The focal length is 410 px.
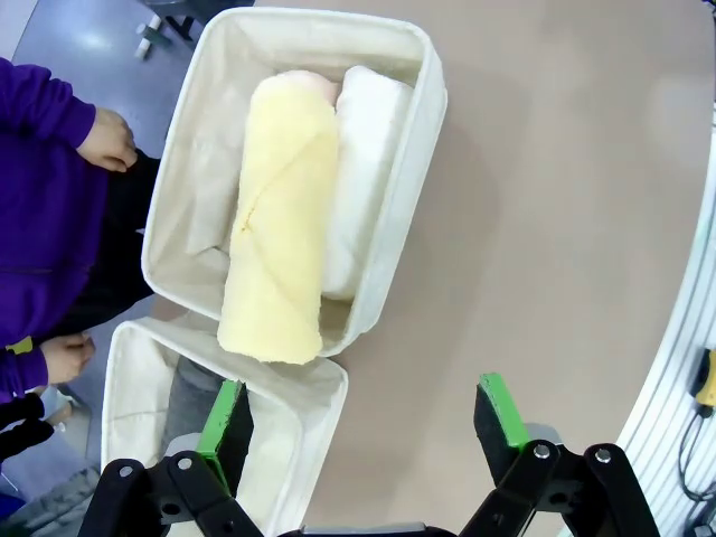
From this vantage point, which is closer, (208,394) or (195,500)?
(195,500)

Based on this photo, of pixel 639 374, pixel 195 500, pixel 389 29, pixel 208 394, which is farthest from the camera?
pixel 208 394

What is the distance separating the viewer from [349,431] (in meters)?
0.450

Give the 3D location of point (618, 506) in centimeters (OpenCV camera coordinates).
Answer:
(5.9, 5.2, 6.7)

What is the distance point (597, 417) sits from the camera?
1.191 feet

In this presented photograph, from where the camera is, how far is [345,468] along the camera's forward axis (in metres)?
0.458

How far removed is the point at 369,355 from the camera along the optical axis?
1.427ft

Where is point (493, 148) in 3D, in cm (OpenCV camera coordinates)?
(13.7, -12.7, 37.8)

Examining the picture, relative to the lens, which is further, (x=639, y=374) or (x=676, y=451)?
(x=676, y=451)

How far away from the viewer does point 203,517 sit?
0.244 ft

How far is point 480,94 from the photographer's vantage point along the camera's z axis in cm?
37.6

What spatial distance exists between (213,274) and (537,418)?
0.379m

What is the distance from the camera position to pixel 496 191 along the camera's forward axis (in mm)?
381

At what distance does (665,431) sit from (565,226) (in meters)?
0.398

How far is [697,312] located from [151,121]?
1658 mm

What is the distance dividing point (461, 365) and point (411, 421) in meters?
0.086

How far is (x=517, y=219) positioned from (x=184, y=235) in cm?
33.6

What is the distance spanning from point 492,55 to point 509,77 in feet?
0.101

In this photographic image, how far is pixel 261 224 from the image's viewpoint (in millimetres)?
281

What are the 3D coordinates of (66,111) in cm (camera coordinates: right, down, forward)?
(-41.2, -23.2, 43.6)

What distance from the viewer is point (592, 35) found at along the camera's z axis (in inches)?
13.00

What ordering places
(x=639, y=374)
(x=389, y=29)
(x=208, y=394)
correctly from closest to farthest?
1. (x=389, y=29)
2. (x=639, y=374)
3. (x=208, y=394)

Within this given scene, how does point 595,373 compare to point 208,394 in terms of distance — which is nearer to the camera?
point 595,373
